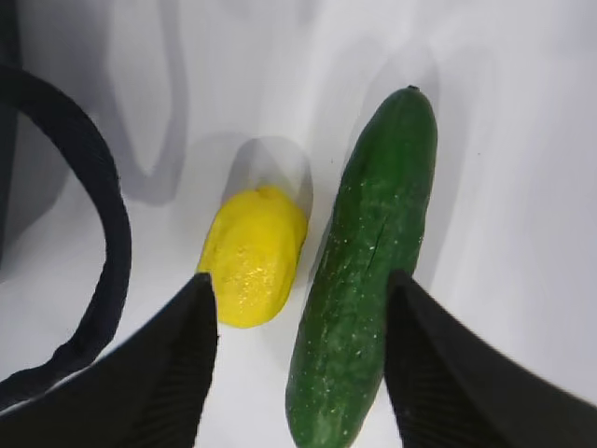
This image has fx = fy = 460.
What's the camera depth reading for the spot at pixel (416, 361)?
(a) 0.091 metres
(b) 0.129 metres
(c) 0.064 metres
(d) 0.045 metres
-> (a) 0.091 metres
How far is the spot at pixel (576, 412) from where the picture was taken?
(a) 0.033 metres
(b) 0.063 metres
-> (b) 0.063 metres
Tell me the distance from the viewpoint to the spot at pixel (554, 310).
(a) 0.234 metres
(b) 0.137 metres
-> (a) 0.234 metres
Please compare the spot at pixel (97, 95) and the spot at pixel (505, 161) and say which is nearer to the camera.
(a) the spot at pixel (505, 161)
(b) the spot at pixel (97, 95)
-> (a) the spot at pixel (505, 161)
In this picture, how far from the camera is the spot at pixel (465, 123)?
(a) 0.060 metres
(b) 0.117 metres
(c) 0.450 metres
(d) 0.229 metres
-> (d) 0.229 metres
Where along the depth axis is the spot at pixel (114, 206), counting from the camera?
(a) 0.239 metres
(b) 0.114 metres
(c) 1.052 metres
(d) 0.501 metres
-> (a) 0.239 metres
